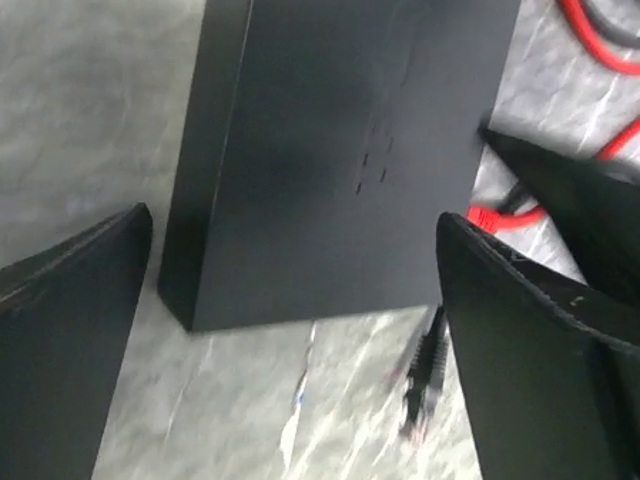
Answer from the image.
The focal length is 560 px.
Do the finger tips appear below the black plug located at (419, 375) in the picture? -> no
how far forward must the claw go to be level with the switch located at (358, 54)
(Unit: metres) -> approx. 0.036 m
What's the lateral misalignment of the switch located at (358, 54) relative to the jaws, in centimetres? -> right by 1.8 cm
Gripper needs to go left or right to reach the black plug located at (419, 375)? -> right
